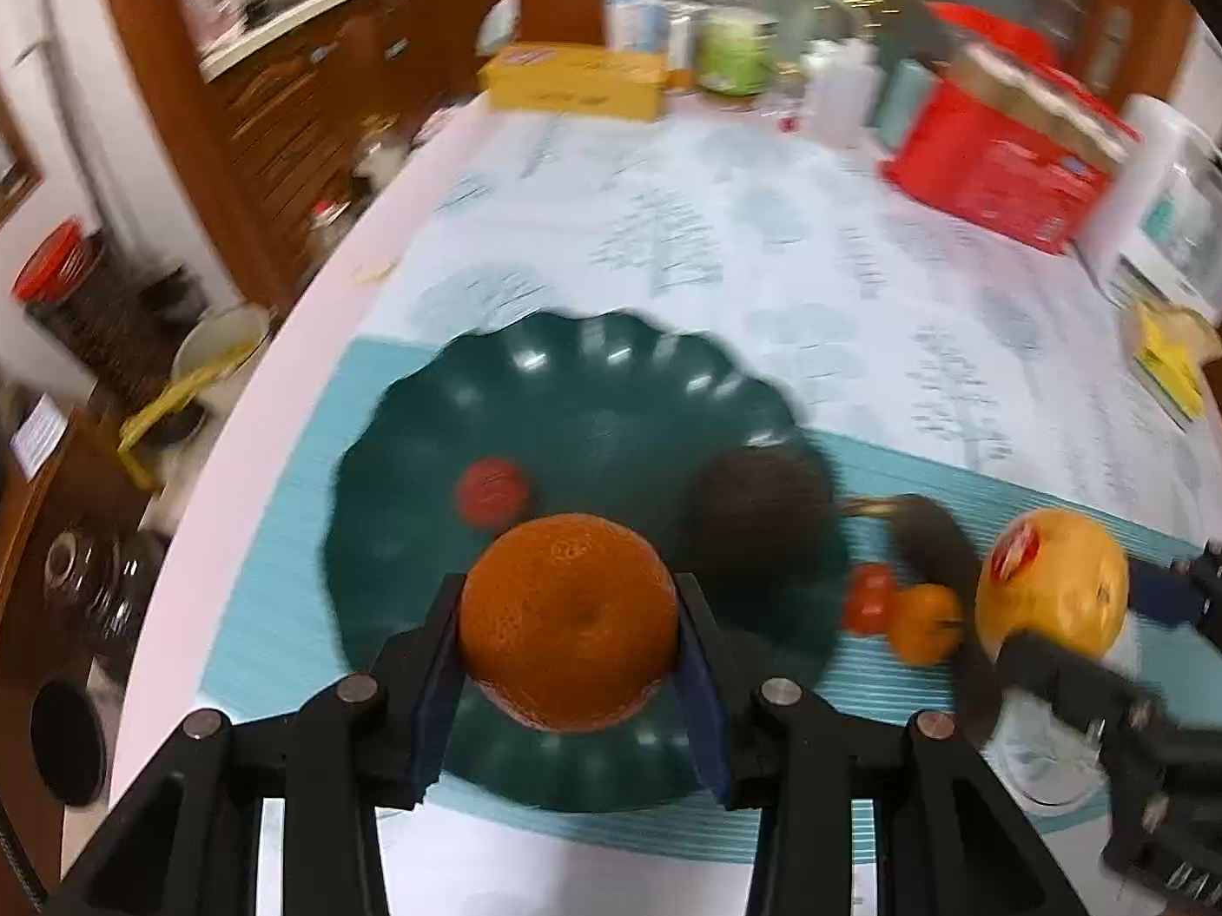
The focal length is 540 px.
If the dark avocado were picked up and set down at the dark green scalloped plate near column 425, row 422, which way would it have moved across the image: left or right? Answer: Left.
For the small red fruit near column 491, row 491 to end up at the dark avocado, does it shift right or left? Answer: Right.
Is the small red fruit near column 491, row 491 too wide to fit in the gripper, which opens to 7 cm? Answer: No.
